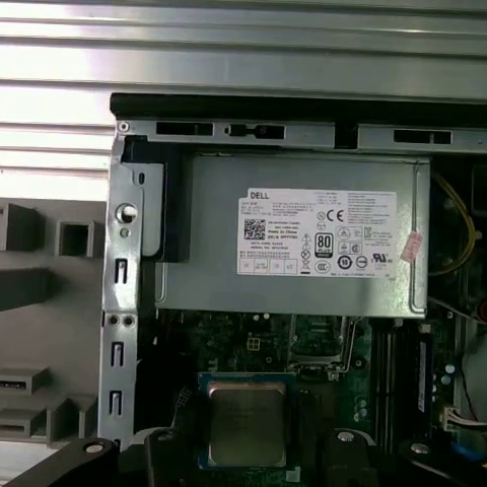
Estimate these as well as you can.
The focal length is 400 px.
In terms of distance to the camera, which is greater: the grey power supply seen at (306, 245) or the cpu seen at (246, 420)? grey power supply
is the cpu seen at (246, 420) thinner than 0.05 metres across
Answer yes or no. Yes
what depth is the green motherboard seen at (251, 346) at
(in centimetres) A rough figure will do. 33
